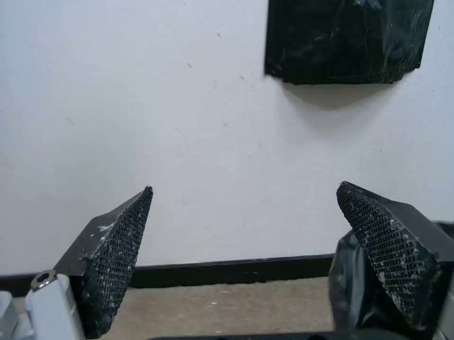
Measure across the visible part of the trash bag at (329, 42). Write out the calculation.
Real size ≈ 31.3 cm
Edges: (266, 42), (424, 42)
Apparent size = 424 - 266 = 158 px
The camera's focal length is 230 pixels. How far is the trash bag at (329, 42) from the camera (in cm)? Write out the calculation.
Depth = focal length * real size / apparent size = 230 * 31.3 / 158 = 45.6 cm
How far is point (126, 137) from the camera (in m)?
0.51
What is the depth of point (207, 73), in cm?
47.2
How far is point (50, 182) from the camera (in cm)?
52.9
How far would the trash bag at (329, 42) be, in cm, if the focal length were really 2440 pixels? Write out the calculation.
Depth = focal length * real size / apparent size = 2440 * 31.3 / 158 = 483.4 cm
